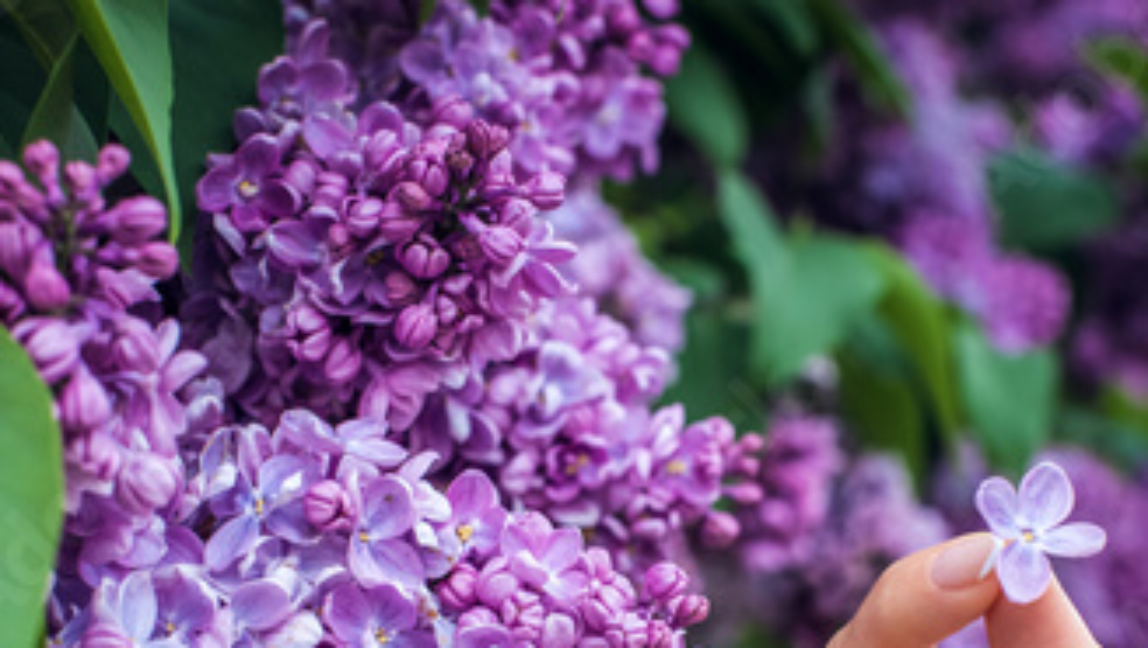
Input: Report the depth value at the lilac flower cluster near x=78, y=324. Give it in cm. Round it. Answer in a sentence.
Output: Measured from the camera, the lilac flower cluster near x=78, y=324 is 34 cm away.
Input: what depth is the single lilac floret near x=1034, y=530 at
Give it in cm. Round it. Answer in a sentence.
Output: In camera coordinates, the single lilac floret near x=1034, y=530 has a depth of 38 cm.
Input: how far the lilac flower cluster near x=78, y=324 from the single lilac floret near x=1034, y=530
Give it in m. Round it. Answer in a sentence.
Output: Measured in 3D, the distance from the lilac flower cluster near x=78, y=324 to the single lilac floret near x=1034, y=530 is 0.14 m.
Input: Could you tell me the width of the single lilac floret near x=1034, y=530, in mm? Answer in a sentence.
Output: Edge to edge, the single lilac floret near x=1034, y=530 spans 17 mm.
